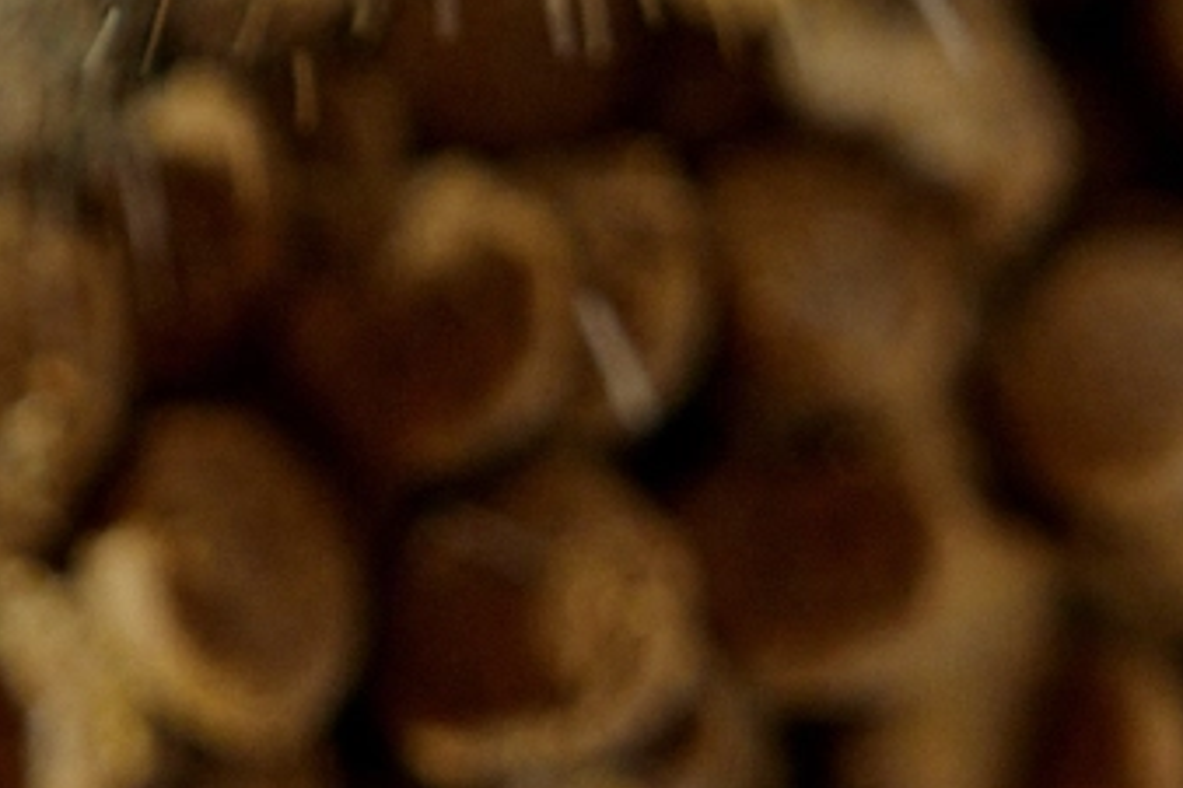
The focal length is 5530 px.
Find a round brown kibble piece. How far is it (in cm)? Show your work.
Position in the image: (225, 583)
Opposite edges: (176, 404), (278, 754)
Span in the image = √((278 - 176)² + (754 - 404)²) = 365 px
Actual span ≈ 1.2 cm
Depth = focal length × actual span / span in the image = 5530 × 1.2 / 365 = 18.2 cm
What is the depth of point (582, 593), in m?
0.19
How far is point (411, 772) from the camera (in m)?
0.19
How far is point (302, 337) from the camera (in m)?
0.19
